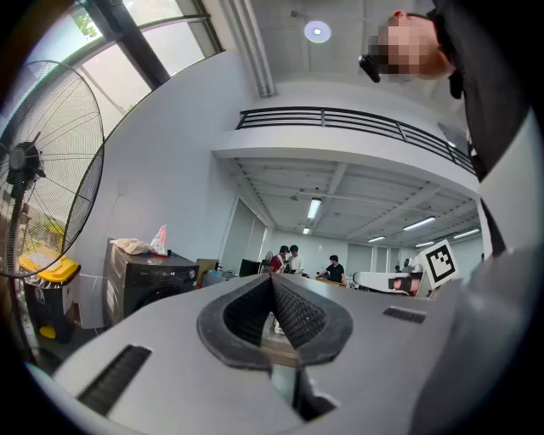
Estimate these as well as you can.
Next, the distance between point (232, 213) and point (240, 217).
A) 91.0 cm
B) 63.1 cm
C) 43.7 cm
B)
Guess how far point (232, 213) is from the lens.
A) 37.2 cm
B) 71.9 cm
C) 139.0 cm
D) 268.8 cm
D)
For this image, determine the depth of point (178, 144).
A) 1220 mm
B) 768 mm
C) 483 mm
A)
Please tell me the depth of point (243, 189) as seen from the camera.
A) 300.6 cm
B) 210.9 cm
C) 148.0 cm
A)
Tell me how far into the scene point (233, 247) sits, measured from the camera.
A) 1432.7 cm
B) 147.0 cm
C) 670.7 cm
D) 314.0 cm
D)
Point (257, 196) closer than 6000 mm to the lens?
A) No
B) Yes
B)
